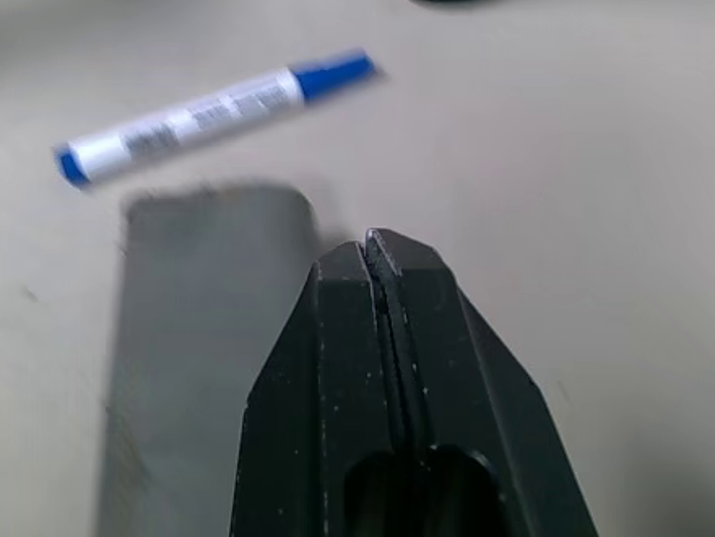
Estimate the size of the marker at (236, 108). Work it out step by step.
Actual span ≈ 12.4 cm
Opposite edges: (62, 169), (371, 62)
Apparent span = √((371 - 62)² + (169 - 62)²) = 327 px
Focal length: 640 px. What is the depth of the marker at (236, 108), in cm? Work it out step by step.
Distance = focal length × actual span / apparent span = 640 × 12.4 / 327 = 24.3 cm
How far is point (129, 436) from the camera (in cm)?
14.8
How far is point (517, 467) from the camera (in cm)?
5.8
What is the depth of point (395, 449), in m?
0.061
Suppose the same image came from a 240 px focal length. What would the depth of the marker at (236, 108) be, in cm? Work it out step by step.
Distance = focal length × actual span / apparent span = 240 × 12.4 / 327 = 9.1 cm
